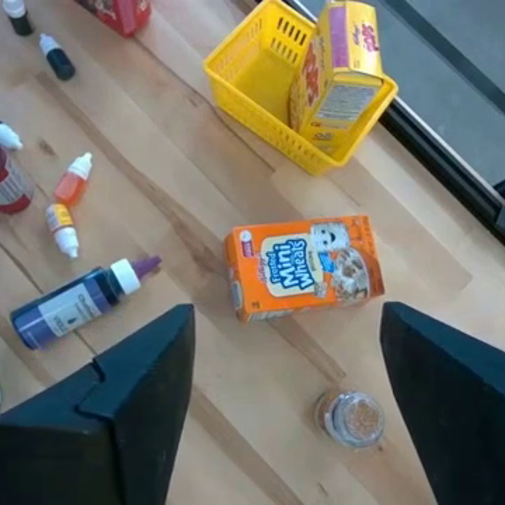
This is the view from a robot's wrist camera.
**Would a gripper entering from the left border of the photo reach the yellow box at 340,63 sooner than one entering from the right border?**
No

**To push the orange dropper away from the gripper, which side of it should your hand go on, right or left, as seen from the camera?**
Right

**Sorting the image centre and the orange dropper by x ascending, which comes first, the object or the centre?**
The object

